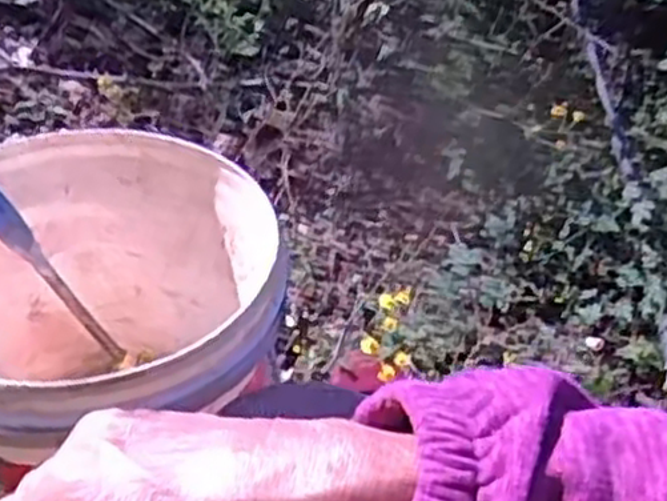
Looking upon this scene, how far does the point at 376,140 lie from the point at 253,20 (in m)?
0.205

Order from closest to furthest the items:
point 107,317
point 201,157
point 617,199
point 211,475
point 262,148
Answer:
point 211,475 < point 201,157 < point 107,317 < point 617,199 < point 262,148

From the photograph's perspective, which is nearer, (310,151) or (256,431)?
(256,431)

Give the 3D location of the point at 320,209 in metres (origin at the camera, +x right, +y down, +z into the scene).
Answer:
(-0.015, -0.046, 1.072)

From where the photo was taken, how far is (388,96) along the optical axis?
114.5 centimetres

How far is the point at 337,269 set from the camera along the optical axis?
3.287 ft

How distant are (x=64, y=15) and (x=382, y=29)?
1.417 feet

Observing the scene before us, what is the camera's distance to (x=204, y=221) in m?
0.747

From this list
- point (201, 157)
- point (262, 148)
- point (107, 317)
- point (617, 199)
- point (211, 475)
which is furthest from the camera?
point (262, 148)

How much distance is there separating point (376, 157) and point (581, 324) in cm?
32.7

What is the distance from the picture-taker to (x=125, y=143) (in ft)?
2.325

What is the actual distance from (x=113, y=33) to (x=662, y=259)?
0.726 meters

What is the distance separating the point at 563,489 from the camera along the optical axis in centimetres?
32.0

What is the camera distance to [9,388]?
0.516 m

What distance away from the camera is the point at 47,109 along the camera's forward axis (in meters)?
1.107

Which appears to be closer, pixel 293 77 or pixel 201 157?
pixel 201 157

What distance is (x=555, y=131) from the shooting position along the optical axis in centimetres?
95.8

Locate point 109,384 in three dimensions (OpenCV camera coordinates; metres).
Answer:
(-0.122, 0.073, 0.520)

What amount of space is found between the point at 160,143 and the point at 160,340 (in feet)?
0.660

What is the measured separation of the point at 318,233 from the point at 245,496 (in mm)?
733

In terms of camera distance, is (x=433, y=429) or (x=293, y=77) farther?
(x=293, y=77)

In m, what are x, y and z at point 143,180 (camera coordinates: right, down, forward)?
(-0.147, -0.054, 0.730)

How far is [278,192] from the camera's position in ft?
3.478
